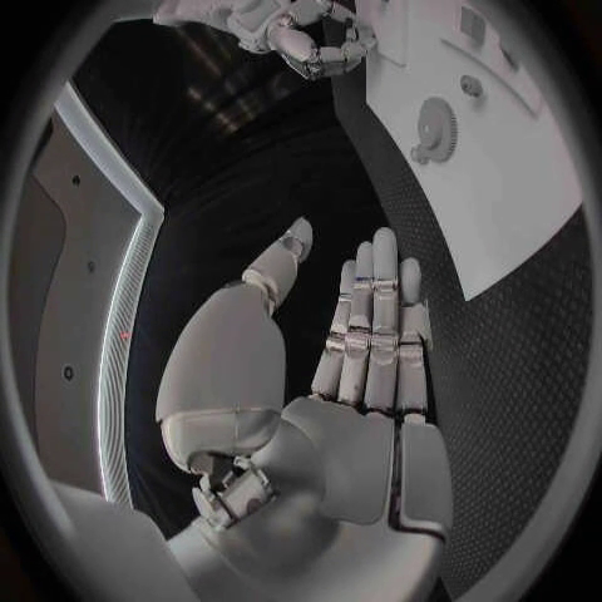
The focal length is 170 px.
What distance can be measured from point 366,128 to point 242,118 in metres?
1.34

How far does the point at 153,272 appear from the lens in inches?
47.55

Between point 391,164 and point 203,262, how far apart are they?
1127mm

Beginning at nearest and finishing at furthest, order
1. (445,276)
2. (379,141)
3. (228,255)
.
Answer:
(445,276) < (379,141) < (228,255)

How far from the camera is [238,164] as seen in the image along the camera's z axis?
1243 mm

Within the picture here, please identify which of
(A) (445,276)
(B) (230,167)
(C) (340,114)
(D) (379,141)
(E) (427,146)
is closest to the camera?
(E) (427,146)

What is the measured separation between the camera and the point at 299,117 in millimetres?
1215

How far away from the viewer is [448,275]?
0.595ft

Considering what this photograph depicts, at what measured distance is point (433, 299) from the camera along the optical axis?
0.757 feet

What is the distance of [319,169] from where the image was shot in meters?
0.96

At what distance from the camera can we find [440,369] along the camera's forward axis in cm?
22.6

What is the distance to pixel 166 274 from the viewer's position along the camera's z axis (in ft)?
3.71

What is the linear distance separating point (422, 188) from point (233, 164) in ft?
5.19

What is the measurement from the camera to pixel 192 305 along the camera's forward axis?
3.108ft

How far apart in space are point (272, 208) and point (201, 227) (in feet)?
2.04

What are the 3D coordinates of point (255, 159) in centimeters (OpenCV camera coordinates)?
(-39.9, -93.7, 119.7)

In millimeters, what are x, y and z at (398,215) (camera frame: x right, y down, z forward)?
(193, -143, 303)

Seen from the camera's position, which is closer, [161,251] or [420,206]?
[420,206]

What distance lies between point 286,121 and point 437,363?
1.77 meters

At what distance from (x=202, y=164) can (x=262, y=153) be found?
2.255ft

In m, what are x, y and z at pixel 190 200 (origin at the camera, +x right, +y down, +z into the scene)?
(-1.101, -0.792, 1.336)

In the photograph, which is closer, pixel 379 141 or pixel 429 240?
pixel 429 240

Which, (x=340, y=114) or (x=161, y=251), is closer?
(x=340, y=114)
